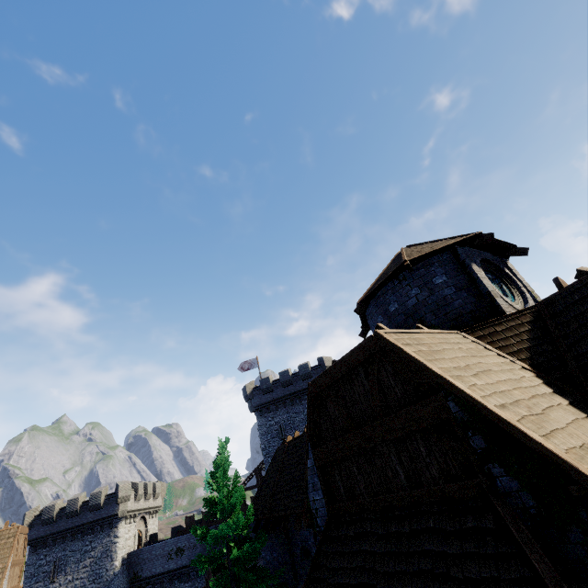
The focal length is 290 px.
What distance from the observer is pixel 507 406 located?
4.58m

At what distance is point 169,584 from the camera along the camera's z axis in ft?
101

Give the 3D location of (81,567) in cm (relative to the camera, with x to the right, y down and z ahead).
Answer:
(-2249, 2891, 3109)

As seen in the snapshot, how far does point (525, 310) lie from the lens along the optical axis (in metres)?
7.67

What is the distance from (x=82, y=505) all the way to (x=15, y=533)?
20.2m

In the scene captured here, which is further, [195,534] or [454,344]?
[195,534]

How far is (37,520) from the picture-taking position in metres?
33.0

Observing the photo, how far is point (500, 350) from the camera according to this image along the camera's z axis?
7.09 m

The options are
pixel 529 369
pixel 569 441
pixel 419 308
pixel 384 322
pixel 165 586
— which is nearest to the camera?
pixel 569 441

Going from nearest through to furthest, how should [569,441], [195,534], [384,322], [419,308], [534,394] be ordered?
1. [569,441]
2. [534,394]
3. [419,308]
4. [384,322]
5. [195,534]

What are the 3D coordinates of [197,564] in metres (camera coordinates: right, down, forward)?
(-4.34, 12.11, 13.16)

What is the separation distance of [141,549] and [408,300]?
4190cm

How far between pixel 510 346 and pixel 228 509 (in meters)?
13.4

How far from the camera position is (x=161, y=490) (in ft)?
140

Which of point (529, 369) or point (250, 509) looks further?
point (250, 509)

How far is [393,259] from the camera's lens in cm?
1270

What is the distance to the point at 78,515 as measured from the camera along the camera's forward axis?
33.1 metres

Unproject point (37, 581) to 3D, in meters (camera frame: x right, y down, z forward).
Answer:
(-26.76, 29.92, 30.64)

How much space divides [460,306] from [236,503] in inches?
514

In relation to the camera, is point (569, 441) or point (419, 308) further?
point (419, 308)

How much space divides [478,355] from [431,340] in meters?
1.04

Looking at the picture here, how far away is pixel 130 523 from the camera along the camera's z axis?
113ft

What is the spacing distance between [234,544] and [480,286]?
53.2 ft
